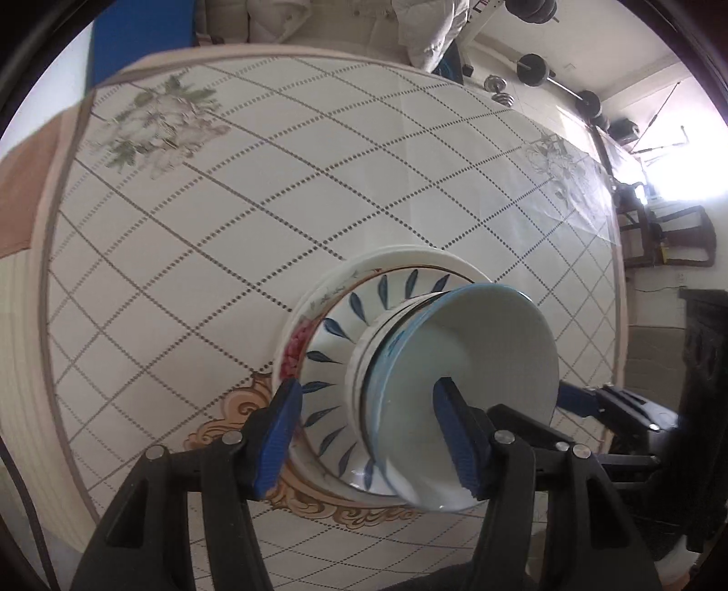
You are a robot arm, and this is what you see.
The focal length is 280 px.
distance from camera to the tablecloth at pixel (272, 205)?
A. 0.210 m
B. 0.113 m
A
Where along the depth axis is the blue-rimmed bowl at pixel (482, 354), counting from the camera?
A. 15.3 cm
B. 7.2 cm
A
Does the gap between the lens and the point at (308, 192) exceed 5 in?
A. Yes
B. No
A
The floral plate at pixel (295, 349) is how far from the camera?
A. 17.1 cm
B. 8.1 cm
A
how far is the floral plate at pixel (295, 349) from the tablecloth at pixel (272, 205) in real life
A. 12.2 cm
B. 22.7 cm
A
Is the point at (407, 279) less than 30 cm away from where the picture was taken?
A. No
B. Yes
B
